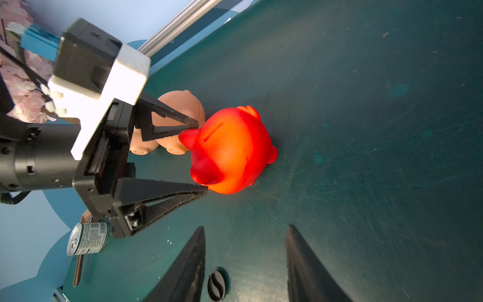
### Which one's nearer, the red piggy bank at (230, 147) or the metal can at (88, 239)?
the red piggy bank

### Guess how far the peach piggy bank at (182, 101) is from the lens.
roughly 32.2 cm

### The red piggy bank at (230, 147): how wide?
roughly 10.6 cm

### How far does the peach piggy bank at (182, 101) sit from the metal can at (88, 239)?
roughly 45.5 cm

